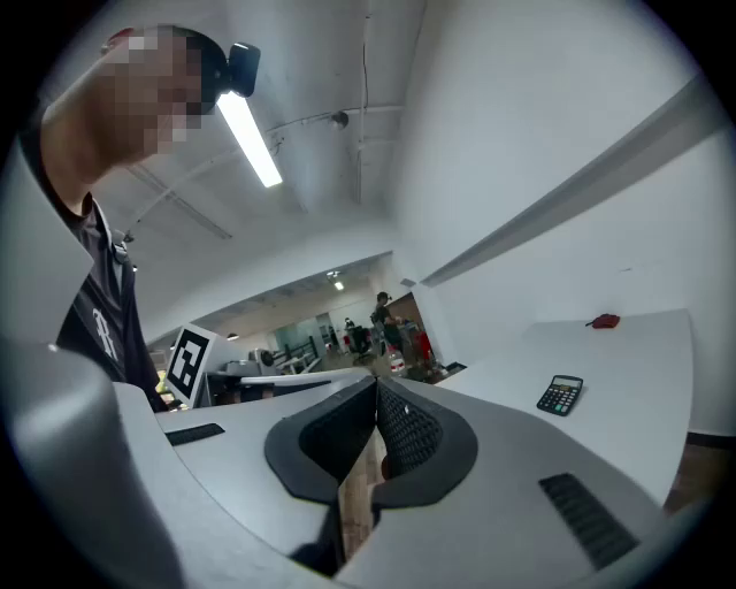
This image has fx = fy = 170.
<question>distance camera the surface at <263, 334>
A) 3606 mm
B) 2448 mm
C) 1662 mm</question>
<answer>A) 3606 mm</answer>
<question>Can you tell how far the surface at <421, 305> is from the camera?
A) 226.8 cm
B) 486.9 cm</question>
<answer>A) 226.8 cm</answer>
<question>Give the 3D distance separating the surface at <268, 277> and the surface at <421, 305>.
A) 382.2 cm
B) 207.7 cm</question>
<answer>B) 207.7 cm</answer>
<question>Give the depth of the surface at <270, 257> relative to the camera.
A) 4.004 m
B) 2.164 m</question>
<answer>B) 2.164 m</answer>
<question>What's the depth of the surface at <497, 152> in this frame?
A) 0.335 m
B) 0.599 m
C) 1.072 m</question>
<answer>B) 0.599 m</answer>
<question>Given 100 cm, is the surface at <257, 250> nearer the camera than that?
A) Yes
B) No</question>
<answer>B) No</answer>
